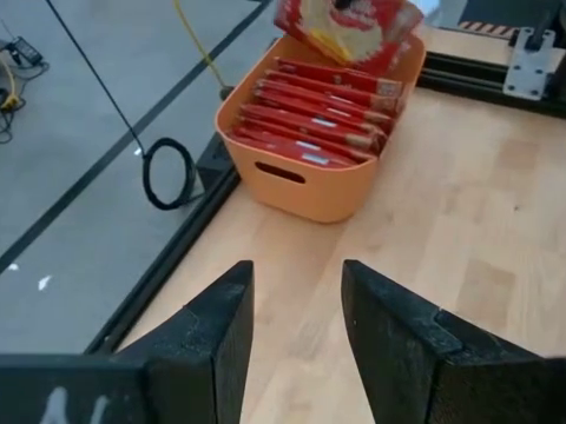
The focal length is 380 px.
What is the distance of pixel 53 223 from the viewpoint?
1.569 m

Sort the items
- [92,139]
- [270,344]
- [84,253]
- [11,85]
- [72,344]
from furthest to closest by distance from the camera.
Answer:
[11,85]
[92,139]
[84,253]
[72,344]
[270,344]

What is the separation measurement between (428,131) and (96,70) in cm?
226.5

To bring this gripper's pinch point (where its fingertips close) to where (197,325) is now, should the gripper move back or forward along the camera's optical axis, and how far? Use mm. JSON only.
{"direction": "back", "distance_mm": 43}

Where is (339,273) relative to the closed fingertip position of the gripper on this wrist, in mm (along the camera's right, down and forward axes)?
(57, 50, 323)

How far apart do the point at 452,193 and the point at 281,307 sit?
261mm

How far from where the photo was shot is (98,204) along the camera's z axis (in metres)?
1.613

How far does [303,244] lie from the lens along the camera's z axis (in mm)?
459

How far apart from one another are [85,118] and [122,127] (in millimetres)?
247

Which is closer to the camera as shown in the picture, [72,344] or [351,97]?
[351,97]

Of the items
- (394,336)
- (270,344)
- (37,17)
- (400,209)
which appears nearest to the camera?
(394,336)

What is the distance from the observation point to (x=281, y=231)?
471 mm

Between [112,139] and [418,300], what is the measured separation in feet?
6.602

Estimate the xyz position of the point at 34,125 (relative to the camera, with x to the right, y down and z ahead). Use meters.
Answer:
(-1.323, -0.462, 1.968)

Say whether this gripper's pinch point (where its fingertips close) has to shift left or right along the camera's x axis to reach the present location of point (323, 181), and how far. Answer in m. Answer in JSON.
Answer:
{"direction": "right", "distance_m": 0.035}

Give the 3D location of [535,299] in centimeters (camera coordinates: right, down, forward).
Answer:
(26.1, 9.1, 40.1)

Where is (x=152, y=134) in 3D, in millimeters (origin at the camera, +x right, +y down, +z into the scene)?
(-642, -379, 1854)

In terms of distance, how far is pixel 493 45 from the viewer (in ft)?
2.159

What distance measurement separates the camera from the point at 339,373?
37.0 centimetres

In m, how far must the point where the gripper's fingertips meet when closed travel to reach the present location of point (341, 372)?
0.298

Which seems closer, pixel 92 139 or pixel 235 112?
pixel 235 112

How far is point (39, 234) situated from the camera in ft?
5.040

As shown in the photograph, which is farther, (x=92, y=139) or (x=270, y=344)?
(x=92, y=139)

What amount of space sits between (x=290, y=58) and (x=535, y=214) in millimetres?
359

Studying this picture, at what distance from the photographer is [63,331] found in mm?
1280

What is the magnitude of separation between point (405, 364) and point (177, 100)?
6.915 ft

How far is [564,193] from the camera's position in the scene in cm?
47.8
